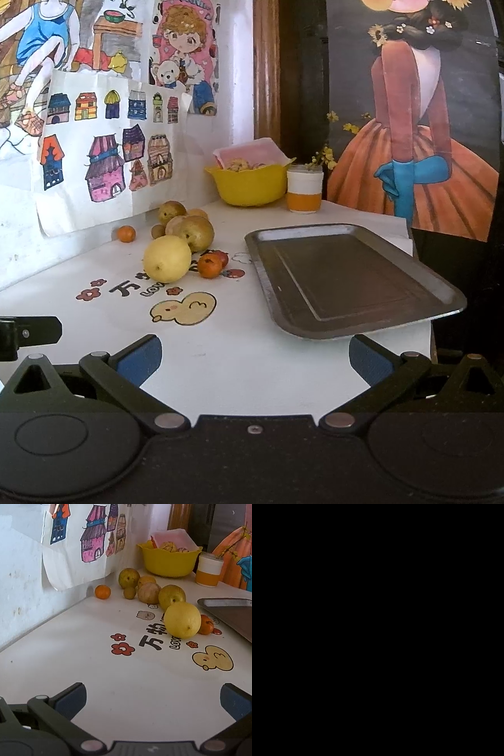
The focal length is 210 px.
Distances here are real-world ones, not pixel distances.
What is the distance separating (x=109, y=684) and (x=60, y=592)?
19.9cm

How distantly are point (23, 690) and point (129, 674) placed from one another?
11.6 centimetres

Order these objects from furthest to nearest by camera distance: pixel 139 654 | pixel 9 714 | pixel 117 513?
pixel 117 513
pixel 139 654
pixel 9 714

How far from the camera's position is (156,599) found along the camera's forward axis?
1.379 feet

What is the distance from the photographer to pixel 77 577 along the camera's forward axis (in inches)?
14.00

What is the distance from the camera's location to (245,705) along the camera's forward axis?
89 mm

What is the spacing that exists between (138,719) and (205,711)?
68mm

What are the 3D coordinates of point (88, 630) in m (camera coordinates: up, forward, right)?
(0.000, 0.305, -0.055)

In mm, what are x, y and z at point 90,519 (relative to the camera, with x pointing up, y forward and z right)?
(196, 335, -68)

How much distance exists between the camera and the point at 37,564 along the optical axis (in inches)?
10.49

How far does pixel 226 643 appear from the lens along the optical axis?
1.021 feet

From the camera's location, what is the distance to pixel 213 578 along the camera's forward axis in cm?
61.2

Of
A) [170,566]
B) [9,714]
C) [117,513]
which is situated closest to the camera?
[9,714]

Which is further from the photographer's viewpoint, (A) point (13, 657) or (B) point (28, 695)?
(A) point (13, 657)

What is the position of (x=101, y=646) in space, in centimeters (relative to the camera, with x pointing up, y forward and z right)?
(-2.1, 27.2, -3.2)

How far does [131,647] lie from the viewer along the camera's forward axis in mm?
278

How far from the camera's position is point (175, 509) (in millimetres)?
676

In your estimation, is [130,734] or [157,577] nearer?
[130,734]

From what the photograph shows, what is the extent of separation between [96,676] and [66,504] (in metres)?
0.253

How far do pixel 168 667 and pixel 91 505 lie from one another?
29.7 centimetres

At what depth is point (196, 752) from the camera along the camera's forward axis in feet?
0.168

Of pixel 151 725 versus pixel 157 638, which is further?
pixel 157 638

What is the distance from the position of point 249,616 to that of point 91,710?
0.415 metres
